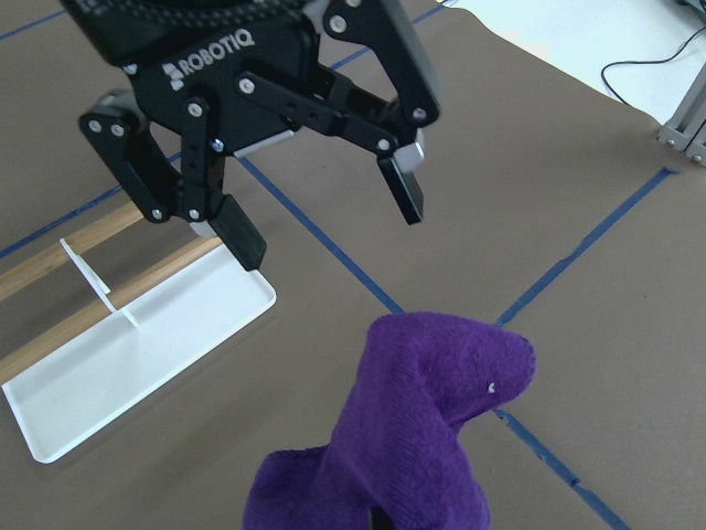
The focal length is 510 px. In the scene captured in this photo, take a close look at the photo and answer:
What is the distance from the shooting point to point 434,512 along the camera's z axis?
0.139 metres

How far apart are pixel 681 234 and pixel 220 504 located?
51.0 cm

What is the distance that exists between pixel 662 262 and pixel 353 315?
1.027ft

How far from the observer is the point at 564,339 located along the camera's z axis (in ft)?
1.533

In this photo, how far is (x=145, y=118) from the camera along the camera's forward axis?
224 mm

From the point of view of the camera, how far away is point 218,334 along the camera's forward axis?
483 millimetres

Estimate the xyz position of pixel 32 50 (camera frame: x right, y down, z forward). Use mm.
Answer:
(-469, -311, 740)

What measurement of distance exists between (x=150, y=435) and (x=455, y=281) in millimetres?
311

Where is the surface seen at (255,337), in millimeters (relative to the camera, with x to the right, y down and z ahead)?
(-93, 70, 480)

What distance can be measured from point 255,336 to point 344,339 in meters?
0.084

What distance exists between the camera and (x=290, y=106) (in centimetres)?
20.7

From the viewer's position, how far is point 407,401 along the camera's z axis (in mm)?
160

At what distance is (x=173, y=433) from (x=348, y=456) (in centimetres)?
32.3

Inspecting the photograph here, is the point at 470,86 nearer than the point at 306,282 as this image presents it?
No

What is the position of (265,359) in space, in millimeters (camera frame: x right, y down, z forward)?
(-82, 88, 467)

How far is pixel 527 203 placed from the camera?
0.556m

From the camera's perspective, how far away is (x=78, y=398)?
45.4cm

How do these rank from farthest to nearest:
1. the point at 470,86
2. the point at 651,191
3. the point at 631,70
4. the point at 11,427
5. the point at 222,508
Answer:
the point at 631,70
the point at 470,86
the point at 651,191
the point at 11,427
the point at 222,508

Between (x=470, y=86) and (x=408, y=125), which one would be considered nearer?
(x=408, y=125)

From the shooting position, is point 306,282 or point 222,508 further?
point 306,282

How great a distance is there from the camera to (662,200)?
1.806ft

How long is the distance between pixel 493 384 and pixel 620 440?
307mm

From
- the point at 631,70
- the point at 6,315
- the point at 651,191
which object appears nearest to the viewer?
the point at 6,315
